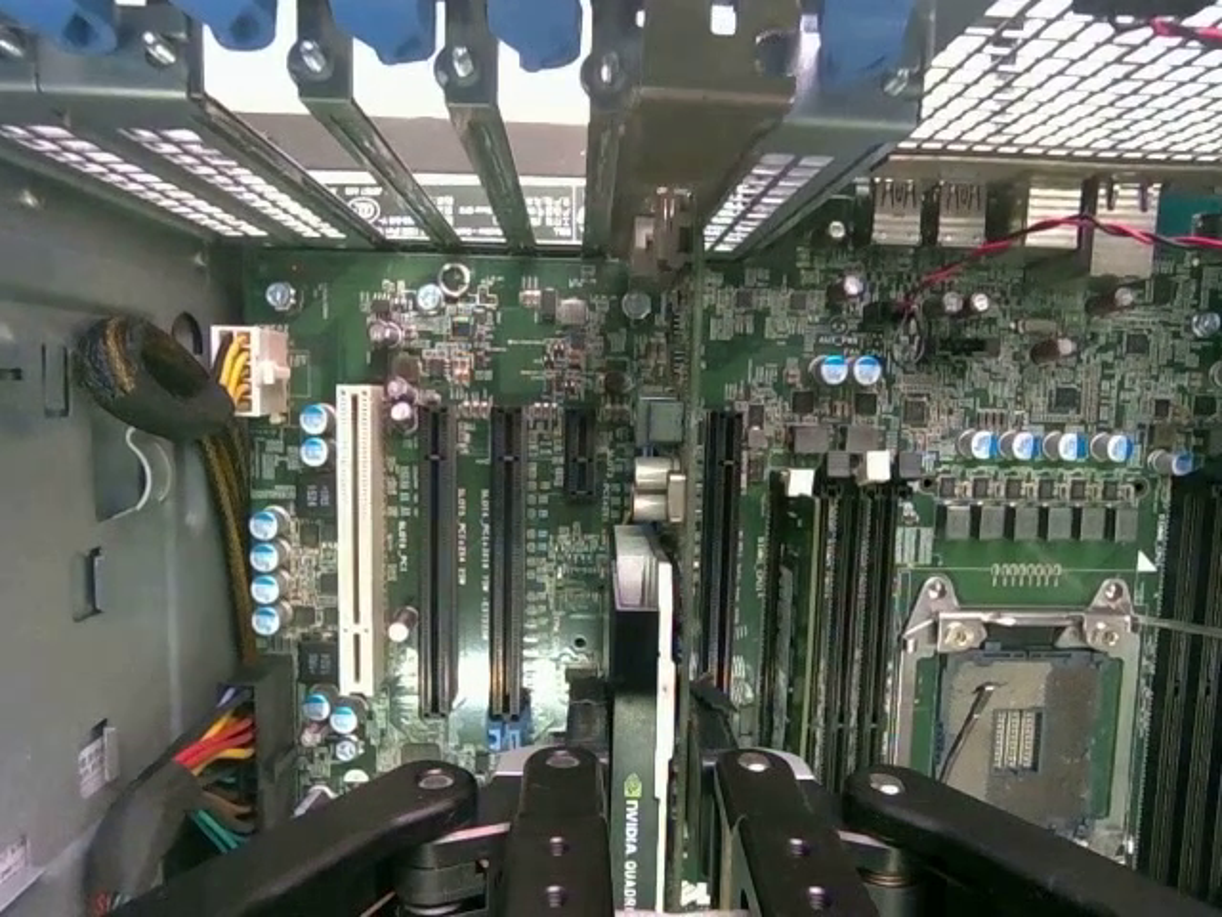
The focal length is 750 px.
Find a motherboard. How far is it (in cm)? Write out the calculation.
Position in the image: (854, 507)
Endpoints: (254, 586), (1167, 556)
Apparent span = √((1167 − 254)² + (586 − 556)²) = 913 px
Actual span ≈ 27.1 cm
Distance from the camera = focal length × actual span ÷ apparent span = 750 × 27.1 ÷ 913 = 22.3 cm
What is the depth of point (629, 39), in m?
0.10
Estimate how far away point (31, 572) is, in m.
0.14
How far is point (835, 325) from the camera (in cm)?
21.7
